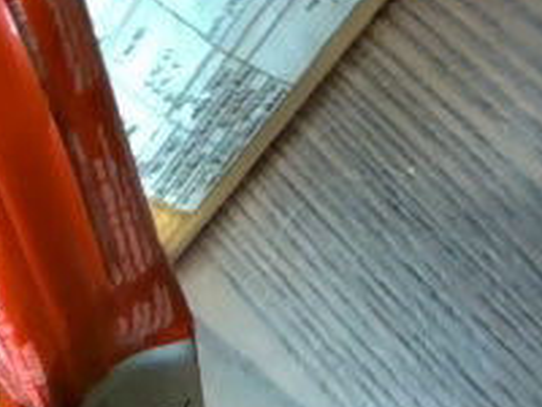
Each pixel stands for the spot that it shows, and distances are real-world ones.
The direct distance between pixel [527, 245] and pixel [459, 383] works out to 3 centimetres.
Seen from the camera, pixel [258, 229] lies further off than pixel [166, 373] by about 8 centimetres.
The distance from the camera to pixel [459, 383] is 17 centimetres.
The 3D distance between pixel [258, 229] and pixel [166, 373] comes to 9 centimetres.
